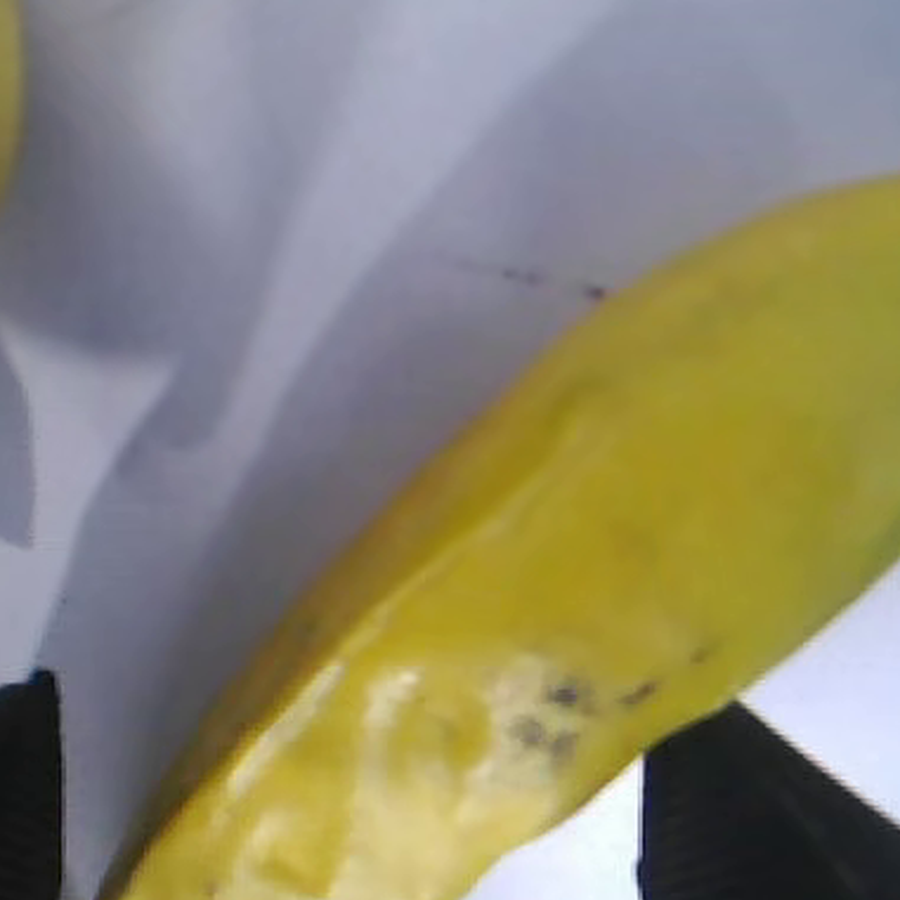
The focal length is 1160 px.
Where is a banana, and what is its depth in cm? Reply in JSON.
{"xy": [731, 447], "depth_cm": 9.0}
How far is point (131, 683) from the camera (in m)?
0.176
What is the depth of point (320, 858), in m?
0.111
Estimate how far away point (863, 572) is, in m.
0.094
